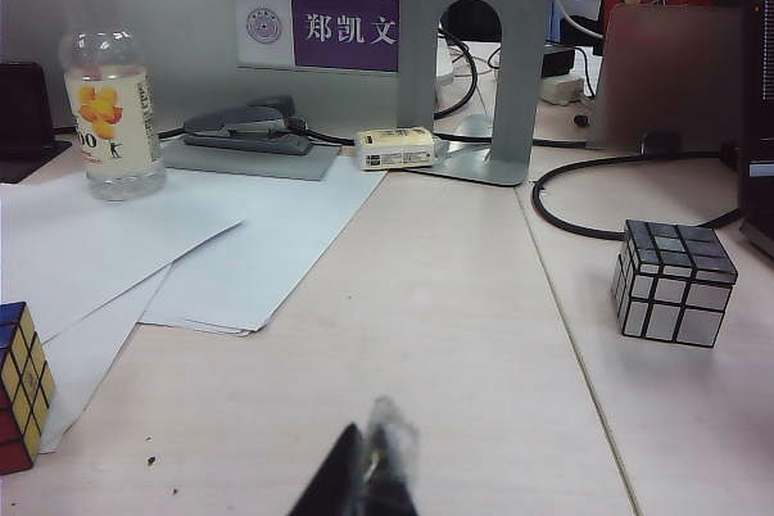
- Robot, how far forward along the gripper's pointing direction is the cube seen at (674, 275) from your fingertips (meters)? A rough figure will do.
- 0.22 meters more.
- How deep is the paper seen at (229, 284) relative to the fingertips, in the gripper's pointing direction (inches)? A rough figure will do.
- 10 inches or so.
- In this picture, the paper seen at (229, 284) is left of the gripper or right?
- Left!
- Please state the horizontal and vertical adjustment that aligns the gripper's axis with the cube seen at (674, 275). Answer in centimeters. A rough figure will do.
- The sideways and vertical offset from the gripper's axis to the cube seen at (674, 275) is 16 centimeters to the right and 14 centimeters down.
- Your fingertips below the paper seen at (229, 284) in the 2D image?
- Yes.
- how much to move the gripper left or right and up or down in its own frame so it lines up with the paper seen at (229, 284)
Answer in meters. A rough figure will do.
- Move the gripper 0.13 meters to the left and 0.18 meters down.
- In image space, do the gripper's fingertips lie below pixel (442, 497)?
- No.
